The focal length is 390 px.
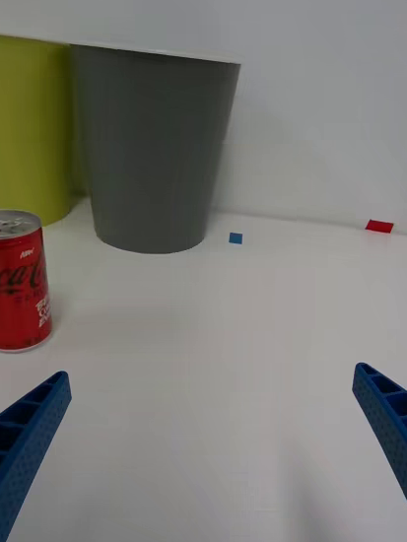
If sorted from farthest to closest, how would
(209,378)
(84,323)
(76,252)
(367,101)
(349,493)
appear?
(367,101)
(76,252)
(84,323)
(209,378)
(349,493)

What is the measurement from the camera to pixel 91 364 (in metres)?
0.312

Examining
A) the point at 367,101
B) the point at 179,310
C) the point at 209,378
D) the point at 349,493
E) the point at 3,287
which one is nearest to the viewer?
the point at 349,493

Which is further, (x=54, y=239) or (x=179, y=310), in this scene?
(x=54, y=239)

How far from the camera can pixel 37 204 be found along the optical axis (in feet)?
1.698

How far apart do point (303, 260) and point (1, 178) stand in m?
0.398

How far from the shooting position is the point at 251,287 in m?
0.448

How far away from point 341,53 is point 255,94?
0.129 m

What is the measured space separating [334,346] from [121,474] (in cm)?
22.3

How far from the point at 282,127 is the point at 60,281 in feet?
1.307

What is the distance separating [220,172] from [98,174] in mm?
234

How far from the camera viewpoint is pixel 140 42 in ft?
1.792

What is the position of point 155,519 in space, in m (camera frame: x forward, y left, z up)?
(0.210, 0.026, -0.136)

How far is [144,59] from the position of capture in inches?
14.53

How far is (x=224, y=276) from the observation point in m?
0.463

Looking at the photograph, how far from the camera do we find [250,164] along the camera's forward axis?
623 mm

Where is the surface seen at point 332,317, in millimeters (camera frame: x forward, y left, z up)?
(406, -136, -49)

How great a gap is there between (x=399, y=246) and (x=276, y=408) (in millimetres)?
436

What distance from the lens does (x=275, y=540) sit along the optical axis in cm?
20.6

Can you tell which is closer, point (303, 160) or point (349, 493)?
point (349, 493)

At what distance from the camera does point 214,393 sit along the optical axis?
29.6cm

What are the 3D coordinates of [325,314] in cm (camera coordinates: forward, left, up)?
(41.1, -13.0, -4.7)

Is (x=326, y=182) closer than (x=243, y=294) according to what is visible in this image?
No
